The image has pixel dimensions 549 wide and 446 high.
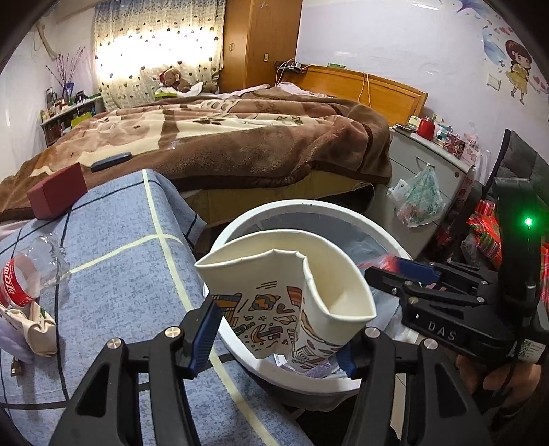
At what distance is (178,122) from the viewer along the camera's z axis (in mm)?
705

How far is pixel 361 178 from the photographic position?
0.844 meters

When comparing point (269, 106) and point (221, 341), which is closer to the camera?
point (221, 341)

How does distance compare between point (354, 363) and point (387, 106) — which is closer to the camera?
point (354, 363)

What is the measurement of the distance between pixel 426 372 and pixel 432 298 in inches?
3.02

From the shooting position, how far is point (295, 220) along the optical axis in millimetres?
293

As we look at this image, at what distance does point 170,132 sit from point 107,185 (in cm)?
48.6

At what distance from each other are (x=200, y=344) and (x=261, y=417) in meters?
0.094

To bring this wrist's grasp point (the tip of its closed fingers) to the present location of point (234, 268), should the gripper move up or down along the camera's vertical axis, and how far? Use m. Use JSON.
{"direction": "up", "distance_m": 0.021}

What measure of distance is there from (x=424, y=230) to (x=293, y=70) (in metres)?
1.714

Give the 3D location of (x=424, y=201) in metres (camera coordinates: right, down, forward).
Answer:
(0.638, -0.148, 0.703)

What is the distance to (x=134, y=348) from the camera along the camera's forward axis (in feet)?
0.214

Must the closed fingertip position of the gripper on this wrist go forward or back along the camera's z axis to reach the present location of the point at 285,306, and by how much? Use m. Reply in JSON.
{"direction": "back", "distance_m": 0.028}

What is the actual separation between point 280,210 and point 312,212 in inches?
1.79

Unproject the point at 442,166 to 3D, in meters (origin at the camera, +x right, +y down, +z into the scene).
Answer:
(0.690, -0.283, 0.609)

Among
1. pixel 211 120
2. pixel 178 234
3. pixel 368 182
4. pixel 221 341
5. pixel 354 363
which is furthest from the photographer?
pixel 368 182

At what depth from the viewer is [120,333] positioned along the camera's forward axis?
13.5cm

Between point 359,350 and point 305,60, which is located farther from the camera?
point 305,60

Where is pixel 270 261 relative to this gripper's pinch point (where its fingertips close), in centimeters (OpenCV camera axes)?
(0.0, -2.4, -4.1)

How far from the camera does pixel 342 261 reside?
0.268 feet

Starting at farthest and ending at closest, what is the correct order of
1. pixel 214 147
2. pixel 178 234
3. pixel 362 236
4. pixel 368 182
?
pixel 368 182 > pixel 214 147 > pixel 362 236 > pixel 178 234

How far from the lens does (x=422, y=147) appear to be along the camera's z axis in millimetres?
656

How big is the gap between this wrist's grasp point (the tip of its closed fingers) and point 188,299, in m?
0.086

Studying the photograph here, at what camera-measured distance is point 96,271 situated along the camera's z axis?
0.568ft

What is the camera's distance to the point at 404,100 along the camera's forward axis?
0.878 meters

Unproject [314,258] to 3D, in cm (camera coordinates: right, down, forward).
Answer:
(1.8, 0.9, 8.9)

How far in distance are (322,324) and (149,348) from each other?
6.5 centimetres
